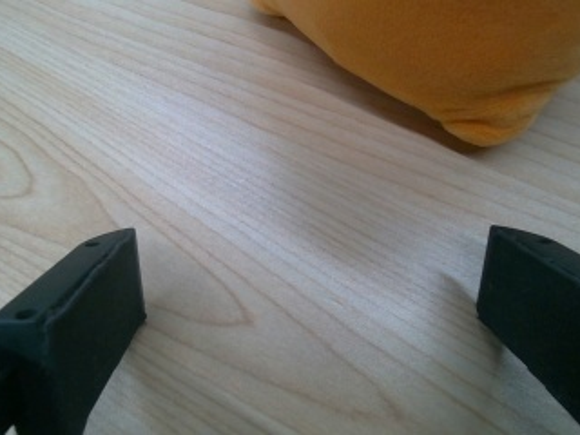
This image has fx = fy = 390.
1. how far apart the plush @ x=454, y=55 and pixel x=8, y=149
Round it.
Best guess: 13cm.
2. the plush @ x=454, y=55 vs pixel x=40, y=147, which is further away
Pixel x=40, y=147, I'd say.
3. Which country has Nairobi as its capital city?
Nairobi is the capital of Kenya.
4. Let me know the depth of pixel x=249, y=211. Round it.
About 11cm from the camera.
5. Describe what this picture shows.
A close-up view of a pale wood-grain surface with a soft orange fabric object at the top and two dark gripper fingers at the lower left and right edges.
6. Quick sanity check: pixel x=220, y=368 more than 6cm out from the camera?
yep
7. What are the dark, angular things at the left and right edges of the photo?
They appear to be the two fingers of a gripper.
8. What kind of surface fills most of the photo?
A light wood-grain surface
